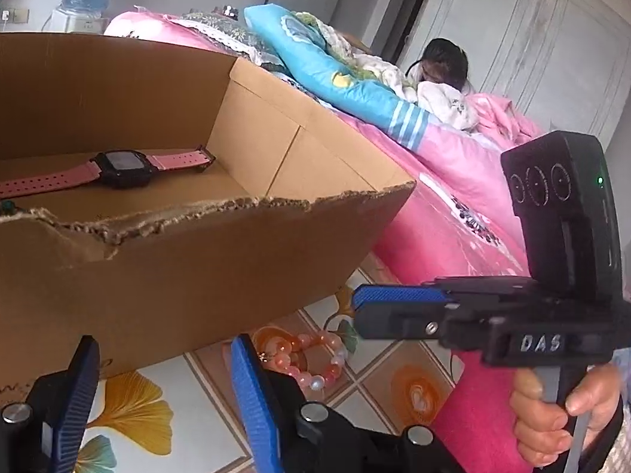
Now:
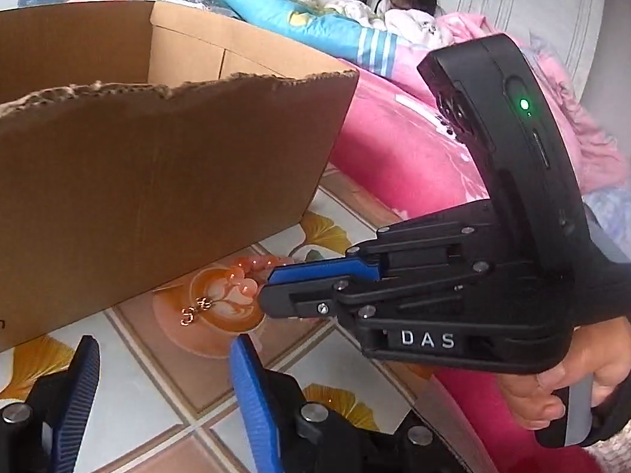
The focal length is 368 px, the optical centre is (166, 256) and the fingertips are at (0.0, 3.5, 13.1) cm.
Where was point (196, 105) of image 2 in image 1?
[318, 214]
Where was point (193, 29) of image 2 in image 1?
[272, 97]
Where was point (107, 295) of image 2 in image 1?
[192, 343]
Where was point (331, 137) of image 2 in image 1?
[380, 229]
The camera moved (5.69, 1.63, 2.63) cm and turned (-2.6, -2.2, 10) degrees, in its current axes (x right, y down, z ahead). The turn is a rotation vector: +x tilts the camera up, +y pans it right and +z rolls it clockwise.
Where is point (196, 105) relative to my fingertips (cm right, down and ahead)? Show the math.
Match in image 1: (318, 214)
Lens distortion: small
Without the rotation = (318, 214) rotated by (2.6, 2.2, -10) degrees = (325, 169)
Shift in x = 325 − 196 = 129 px
Pixels from centre = 325 − 166 = 159 px
Depth = (focal length × move right − pixels from centre × move ahead) / shift = (368 × 5.69 − 159 × 2.63) / 129 = (2093.92 − 418.17) / 129 = 1675.75 / 129 = 13.0 cm
Right of the camera ≈ 1.1 cm
Down from the camera ≈ -5.6 cm
From the fingertips = (right, down, depth) − fingertips = (1.1, -5.6, 13.0) − (0.0, 3.5, 13.1) = (1.1, -9.1, -0.1) cm
Between the fingers? no
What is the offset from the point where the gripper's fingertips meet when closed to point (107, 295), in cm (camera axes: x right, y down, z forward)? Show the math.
Match in image 1: (192, 343)
Lens distortion: small
Without the rotation = (192, 343) rotated by (2.6, 2.2, -10) degrees = (219, 319)
Shift in x = 219 − 107 = 112 px
Pixels from centre = 219 − 166 = 53 px
Depth = (focal length × move right − pixels from centre × move ahead) / shift = (368 × 5.69 − 53 × 2.63) / 112 = (2093.92 − 139.39) / 112 = 1954.53 / 112 = 17.5 cm
Right of the camera = (x − centre x) × depth / focal length = (107 − 166) × 17.5 / 368 = -2.8 cm
Down from the camera = (y − centre y) × depth / focal length = (295 − 256) × 17.5 / 368 = 1.9 cm
From the fingertips = (right, down, depth) − fingertips = (-2.8, 1.9, 17.5) − (0.0, 3.5, 13.1) = (-2.8, -1.6, 4.4) cm
Between the fingers? no
